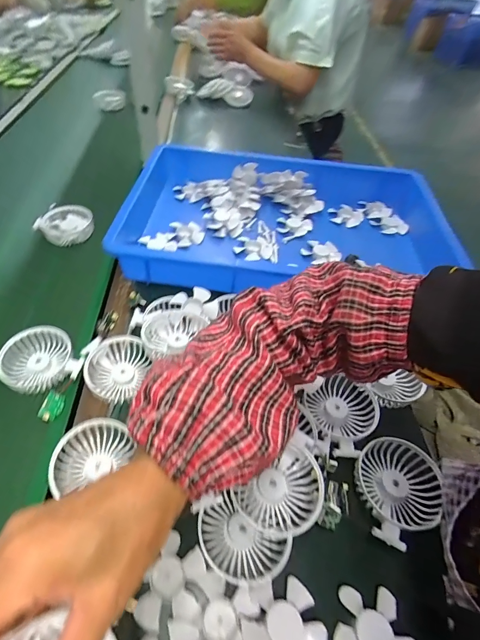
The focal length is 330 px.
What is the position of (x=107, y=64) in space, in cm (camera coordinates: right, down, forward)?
(-51.8, -99.2, 124.7)

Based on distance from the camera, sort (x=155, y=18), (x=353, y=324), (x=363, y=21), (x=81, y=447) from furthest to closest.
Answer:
(x=155, y=18) > (x=363, y=21) > (x=81, y=447) > (x=353, y=324)

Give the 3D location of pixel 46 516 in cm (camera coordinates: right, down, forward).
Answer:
(-9.5, 9.6, 15.3)

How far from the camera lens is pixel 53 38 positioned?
1.289m

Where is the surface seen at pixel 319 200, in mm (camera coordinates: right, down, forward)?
(163, -251, 707)

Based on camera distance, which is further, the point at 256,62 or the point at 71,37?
the point at 71,37

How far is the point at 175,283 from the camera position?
1.753ft

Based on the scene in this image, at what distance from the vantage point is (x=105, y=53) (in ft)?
4.156

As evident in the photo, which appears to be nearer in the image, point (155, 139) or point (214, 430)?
point (214, 430)

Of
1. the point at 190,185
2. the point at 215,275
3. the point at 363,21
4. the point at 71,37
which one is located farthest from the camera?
the point at 71,37

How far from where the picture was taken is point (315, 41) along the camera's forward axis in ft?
3.110

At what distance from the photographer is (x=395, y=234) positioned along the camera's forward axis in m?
0.671

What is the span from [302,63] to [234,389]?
1108 millimetres

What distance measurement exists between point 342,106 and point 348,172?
65.7 centimetres

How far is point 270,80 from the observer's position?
1.099 meters

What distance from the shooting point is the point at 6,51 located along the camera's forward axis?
3.932 ft

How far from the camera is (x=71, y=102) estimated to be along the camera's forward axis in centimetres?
103.1

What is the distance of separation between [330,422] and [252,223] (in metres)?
0.415

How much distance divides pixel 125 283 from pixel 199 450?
1.323ft

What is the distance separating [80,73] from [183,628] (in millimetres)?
1568

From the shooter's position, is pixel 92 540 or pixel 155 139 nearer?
pixel 92 540

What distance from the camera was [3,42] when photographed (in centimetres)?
119.1

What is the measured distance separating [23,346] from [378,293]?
445 millimetres
